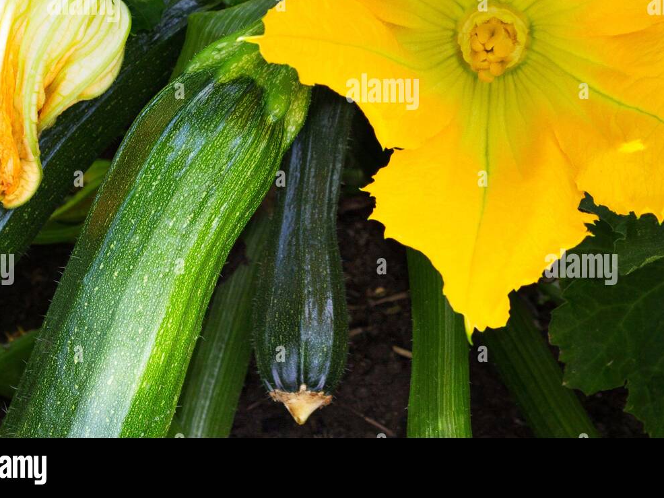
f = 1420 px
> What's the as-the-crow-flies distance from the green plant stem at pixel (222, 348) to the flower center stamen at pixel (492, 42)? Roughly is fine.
Around 18 cm.
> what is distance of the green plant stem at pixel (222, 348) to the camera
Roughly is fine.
About 58 cm from the camera.
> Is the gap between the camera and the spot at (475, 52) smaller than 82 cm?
yes
